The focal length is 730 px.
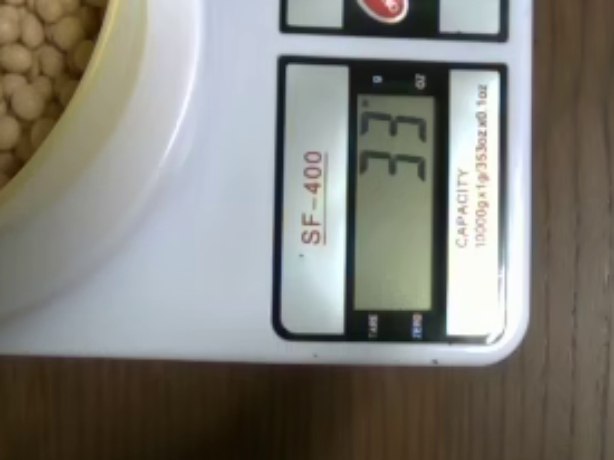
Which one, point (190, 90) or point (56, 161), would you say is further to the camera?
point (190, 90)

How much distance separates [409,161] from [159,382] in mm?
88

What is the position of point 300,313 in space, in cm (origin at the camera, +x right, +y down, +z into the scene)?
(-0.1, 2.0, 17.3)

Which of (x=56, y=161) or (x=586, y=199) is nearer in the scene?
(x=56, y=161)

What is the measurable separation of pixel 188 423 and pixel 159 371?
0.052 ft

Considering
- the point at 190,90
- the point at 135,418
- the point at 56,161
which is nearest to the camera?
the point at 56,161

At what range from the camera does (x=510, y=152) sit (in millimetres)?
175

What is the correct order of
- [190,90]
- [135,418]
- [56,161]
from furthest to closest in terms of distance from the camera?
1. [135,418]
2. [190,90]
3. [56,161]

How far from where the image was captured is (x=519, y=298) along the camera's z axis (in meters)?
0.171

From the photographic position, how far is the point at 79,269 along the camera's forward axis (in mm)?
170

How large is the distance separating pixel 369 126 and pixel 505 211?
39 mm

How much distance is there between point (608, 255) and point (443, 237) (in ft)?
0.156

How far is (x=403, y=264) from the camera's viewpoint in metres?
0.173

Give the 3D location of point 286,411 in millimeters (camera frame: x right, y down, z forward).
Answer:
(-5, 48, 190)

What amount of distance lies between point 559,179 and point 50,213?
125 millimetres

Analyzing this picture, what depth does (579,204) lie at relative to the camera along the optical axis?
0.187 metres

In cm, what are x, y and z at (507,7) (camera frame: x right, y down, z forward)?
(5.0, -5.5, 17.9)

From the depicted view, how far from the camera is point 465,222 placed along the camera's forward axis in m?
0.173

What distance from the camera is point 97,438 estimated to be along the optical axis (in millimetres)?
196

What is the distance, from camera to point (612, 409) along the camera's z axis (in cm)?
18.1

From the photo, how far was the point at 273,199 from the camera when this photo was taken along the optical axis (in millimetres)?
175

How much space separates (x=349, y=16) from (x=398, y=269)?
0.206 ft

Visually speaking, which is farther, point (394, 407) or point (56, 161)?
point (394, 407)
